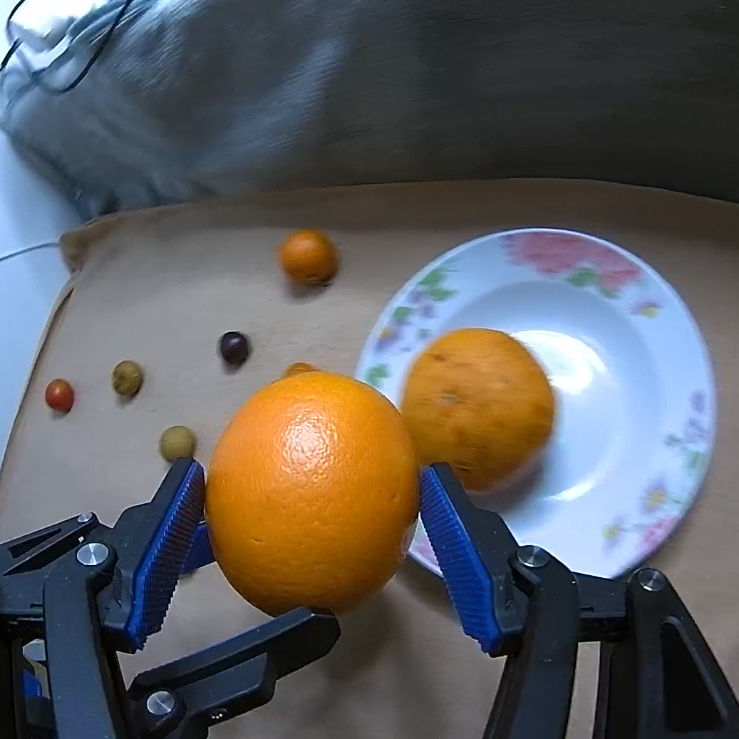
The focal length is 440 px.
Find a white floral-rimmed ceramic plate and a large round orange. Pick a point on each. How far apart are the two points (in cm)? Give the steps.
White floral-rimmed ceramic plate: pixel (618, 346), depth ≈ 17.7 cm
Large round orange: pixel (313, 468), depth ≈ 10.5 cm
Offset across the image ≈ 15.5 cm
Depth offset = 17.7 − 10.5 = 7.2 cm
Straight-line distance = √(offset across the image² + depth offset²) = √(15.5² + 7.2²) = 17.1 cm
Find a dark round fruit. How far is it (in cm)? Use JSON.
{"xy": [234, 343], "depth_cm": 29.7}
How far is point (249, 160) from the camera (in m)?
0.274
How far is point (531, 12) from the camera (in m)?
0.121
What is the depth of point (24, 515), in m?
0.379
